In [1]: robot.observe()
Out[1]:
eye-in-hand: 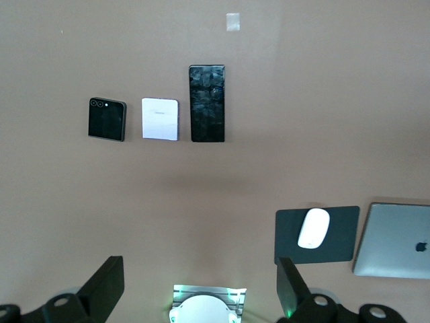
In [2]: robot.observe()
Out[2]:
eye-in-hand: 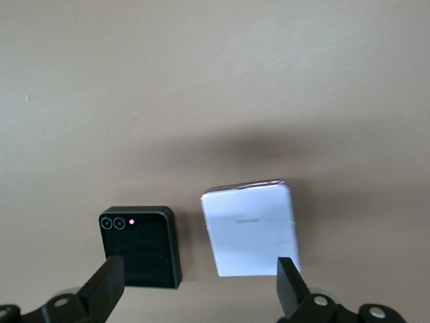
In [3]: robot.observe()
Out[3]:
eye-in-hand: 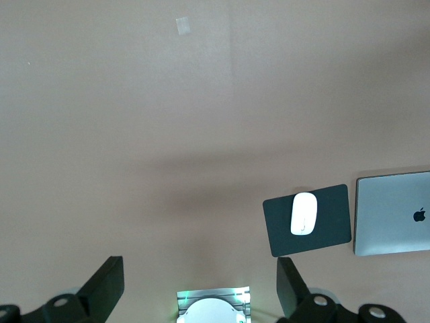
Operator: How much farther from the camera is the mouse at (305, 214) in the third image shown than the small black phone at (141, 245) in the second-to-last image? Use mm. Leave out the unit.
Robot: 370
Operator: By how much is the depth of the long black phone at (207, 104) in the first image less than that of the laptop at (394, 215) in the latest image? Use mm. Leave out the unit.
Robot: 94
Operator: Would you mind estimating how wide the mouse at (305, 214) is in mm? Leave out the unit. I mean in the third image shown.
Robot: 60
